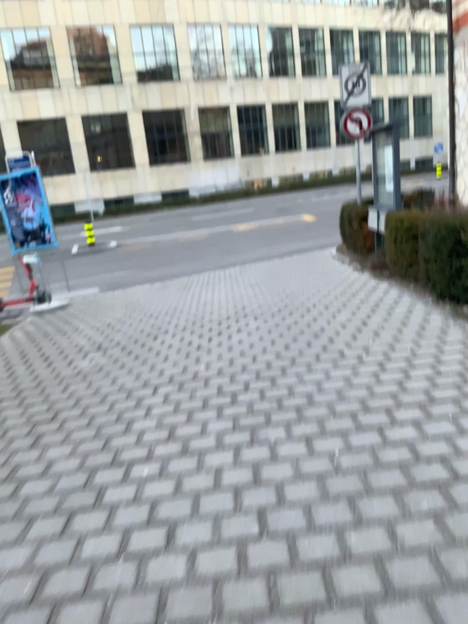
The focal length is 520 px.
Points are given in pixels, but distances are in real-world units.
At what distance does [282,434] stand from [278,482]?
0.51 metres

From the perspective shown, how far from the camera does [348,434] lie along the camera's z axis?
9.53 ft

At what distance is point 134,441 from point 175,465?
0.48 meters

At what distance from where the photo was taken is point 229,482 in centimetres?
258

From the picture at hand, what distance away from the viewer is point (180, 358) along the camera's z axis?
4727 millimetres

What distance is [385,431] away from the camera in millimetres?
2873

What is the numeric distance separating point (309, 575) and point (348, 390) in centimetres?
174

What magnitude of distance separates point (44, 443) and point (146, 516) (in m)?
1.29

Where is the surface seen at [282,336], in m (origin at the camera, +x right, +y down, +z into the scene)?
(0.47, 0.29, 4.91)

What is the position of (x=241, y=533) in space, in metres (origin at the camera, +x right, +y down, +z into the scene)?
(0.04, 0.96, 2.18)

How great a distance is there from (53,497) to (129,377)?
5.86 feet

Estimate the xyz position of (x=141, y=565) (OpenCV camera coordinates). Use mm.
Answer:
(-362, 1028, 2057)

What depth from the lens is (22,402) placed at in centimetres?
424

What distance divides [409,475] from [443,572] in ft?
2.04

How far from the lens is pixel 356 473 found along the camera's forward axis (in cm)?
251

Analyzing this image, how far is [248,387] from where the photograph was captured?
379 cm

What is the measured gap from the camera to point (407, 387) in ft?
11.2

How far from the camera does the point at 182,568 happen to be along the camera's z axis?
2.01 m
